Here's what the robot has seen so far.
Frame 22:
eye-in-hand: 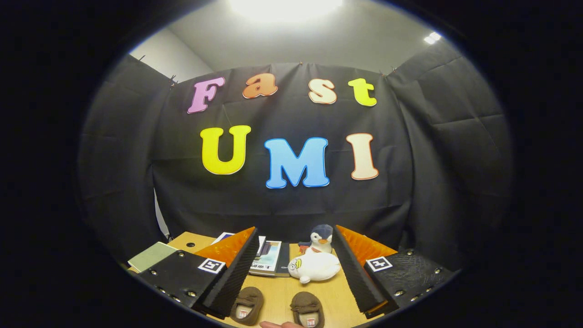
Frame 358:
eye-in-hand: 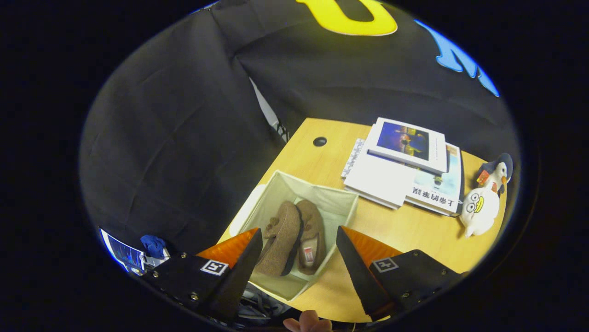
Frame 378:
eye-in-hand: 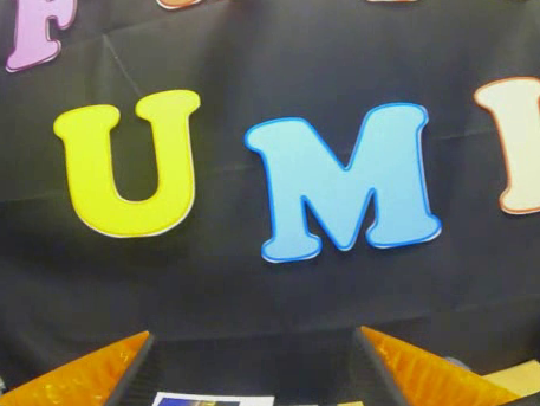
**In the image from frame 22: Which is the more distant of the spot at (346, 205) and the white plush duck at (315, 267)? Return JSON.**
{"answer": "spot at (346, 205)"}

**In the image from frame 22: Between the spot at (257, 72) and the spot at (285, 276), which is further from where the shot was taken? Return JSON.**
{"answer": "spot at (257, 72)"}

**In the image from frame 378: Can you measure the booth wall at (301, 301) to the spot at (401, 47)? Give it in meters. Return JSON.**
{"answer_m": 0.608}

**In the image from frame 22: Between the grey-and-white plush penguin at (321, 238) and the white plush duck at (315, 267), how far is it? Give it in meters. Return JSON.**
{"answer_m": 0.134}

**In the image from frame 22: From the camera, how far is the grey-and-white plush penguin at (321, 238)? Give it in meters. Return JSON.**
{"answer_m": 0.511}

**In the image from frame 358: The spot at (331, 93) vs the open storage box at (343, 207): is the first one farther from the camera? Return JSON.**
{"answer": true}

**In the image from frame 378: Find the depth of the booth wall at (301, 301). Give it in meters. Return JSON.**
{"answer_m": 0.740}

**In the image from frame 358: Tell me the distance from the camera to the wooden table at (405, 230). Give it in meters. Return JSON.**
{"answer_m": 0.306}

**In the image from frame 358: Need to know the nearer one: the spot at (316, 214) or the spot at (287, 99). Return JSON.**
{"answer": "spot at (316, 214)"}

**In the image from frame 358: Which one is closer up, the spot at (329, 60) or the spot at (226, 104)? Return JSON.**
{"answer": "spot at (329, 60)"}

